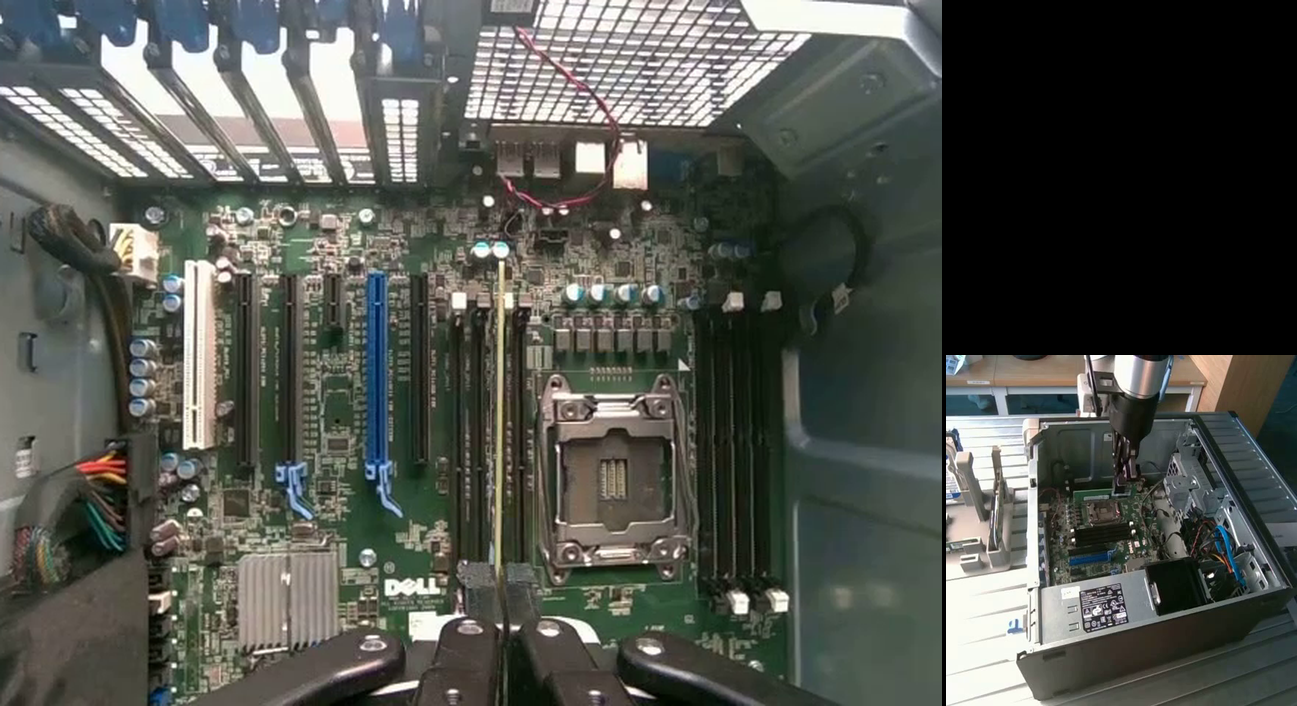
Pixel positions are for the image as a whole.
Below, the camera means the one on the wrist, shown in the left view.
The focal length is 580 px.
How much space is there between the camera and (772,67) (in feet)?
0.688

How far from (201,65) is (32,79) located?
0.173ft

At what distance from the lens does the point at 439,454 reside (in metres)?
0.285

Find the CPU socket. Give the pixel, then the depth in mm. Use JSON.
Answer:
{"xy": [613, 476], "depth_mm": 289}

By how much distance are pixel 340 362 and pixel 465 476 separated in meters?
0.083

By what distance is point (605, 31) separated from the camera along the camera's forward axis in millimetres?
188

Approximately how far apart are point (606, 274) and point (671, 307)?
38mm

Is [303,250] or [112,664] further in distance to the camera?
[303,250]

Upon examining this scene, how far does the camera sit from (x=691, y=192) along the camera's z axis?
301 mm

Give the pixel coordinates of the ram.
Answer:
(501,412)

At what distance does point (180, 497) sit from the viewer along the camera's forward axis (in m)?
0.273

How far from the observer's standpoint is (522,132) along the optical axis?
0.264 metres

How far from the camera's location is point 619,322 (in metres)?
0.294

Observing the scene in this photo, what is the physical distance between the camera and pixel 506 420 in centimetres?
28.5

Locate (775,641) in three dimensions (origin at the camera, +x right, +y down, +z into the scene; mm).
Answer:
(158, 147, 297)

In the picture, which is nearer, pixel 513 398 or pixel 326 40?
pixel 326 40

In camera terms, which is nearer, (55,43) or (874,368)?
(55,43)

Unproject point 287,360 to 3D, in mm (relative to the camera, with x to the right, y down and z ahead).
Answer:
(-85, 1, 272)

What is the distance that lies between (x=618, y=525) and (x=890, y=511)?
0.114m
